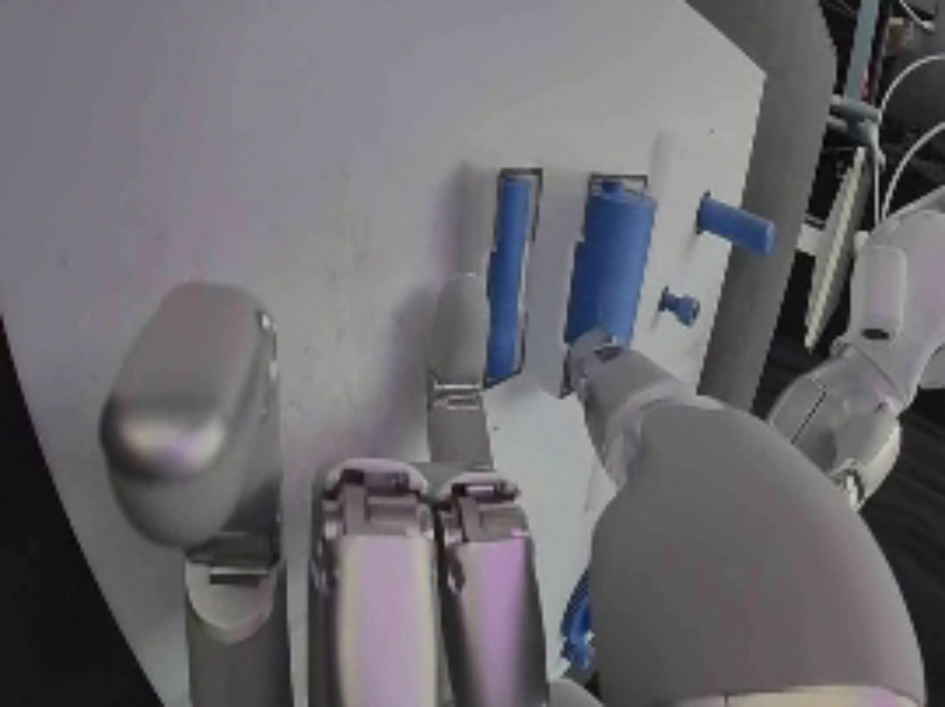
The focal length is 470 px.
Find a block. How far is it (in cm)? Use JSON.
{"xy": [610, 239], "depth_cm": 15.1}
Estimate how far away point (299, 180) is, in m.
0.092
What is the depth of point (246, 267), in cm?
8.9
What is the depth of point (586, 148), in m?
0.165
